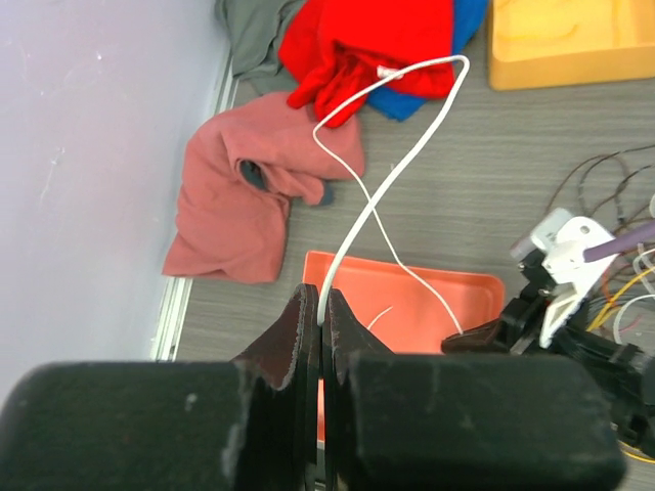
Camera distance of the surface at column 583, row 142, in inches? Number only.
17.2
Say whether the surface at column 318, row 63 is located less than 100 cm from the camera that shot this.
yes
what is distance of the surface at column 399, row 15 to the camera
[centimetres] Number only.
43.8
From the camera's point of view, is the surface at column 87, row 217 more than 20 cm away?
yes
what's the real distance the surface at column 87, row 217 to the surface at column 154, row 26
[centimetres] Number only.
26.1
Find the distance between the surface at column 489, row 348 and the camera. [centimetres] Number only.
30.0
